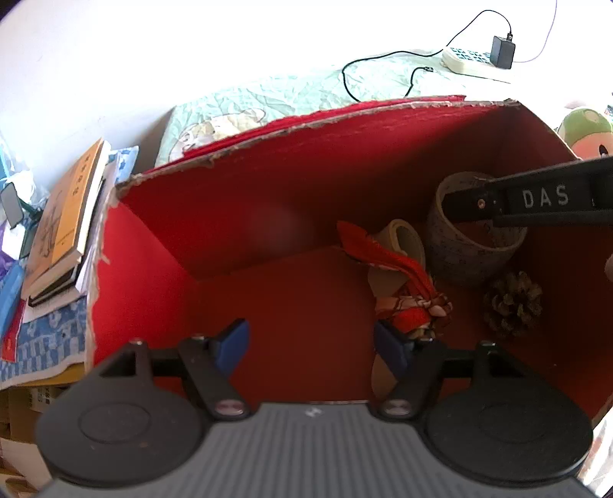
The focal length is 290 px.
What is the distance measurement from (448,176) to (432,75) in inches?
14.62

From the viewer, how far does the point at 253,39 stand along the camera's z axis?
1.329ft

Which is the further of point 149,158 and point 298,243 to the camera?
point 149,158

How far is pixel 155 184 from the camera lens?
14.4 cm

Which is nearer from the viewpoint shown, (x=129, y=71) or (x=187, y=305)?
(x=187, y=305)

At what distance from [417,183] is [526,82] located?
56.4 centimetres

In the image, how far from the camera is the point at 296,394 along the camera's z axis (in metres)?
0.191

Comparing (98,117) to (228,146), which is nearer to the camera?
(228,146)

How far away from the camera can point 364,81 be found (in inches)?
16.70

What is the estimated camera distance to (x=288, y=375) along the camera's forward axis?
0.653ft

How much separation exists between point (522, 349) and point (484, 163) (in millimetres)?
160

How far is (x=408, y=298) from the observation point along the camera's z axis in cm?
18.9

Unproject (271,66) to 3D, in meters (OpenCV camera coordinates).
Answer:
(-0.087, -0.364, 0.461)

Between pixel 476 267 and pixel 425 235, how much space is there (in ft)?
0.184

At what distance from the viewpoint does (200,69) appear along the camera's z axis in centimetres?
42.3

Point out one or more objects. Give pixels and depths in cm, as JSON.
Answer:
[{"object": "smaller tape roll", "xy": [406, 238], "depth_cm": 20.9}, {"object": "pine cone", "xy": [512, 305], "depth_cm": 16.8}, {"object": "big tape roll", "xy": [460, 253], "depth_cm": 18.7}, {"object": "red patterned cloth", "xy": [412, 318], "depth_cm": 18.0}, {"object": "red cardboard box", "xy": [245, 215], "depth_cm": 19.1}]

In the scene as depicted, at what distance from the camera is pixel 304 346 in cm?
21.0

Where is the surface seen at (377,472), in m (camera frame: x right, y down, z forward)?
(0.011, 0.038, 0.038)
